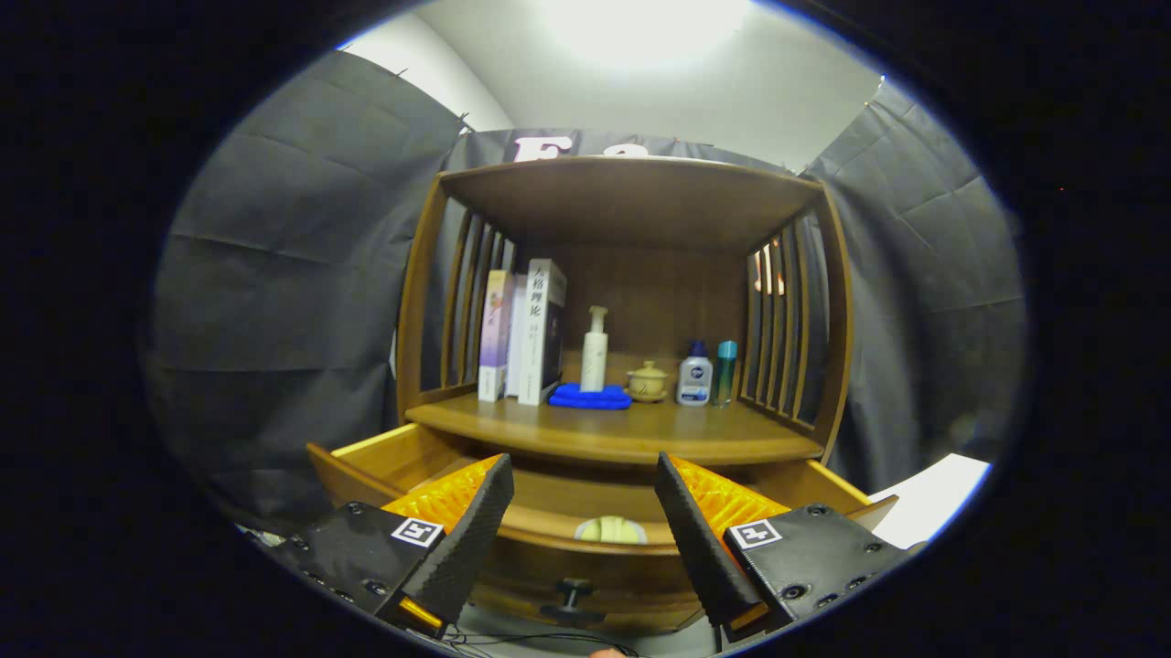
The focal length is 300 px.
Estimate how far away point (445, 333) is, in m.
0.42
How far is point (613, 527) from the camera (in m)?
0.24
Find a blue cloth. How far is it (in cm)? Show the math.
Pixel: (607, 398)
Opposite edges: (553, 394), (630, 399)
Apparent size = sqrt((630 - 553)**2 + (399 - 394)**2) = 77 px
Actual size ~ 12.6 cm
Depth = focal length * actual size / apparent size = 300 * 12.6 / 77 = 49.1 cm
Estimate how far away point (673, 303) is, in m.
0.63
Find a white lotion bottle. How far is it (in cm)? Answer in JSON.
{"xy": [596, 339], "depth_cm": 53.8}
